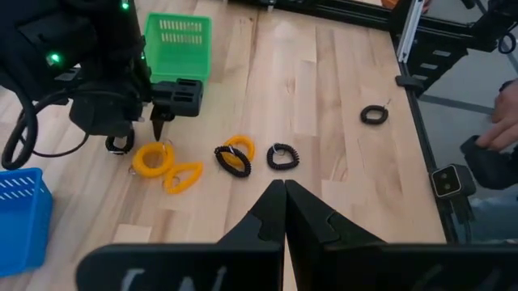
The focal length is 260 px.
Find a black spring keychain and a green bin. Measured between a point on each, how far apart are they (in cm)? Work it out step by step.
Black spring keychain: pixel (281, 166), depth ~ 40.9 cm
Green bin: pixel (179, 33), depth ~ 50.7 cm
Offset in the image plane ~ 31.6 cm
Depth offset = 50.7 - 40.9 = 9.8 cm
Distance = sqrt(offset in the image plane**2 + depth offset**2) = sqrt(31.6**2 + 9.8**2) = 33.1 cm
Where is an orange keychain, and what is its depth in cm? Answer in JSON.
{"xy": [238, 140], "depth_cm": 42.2}
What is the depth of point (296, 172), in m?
0.415
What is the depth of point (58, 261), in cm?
30.5
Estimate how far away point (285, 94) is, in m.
0.498
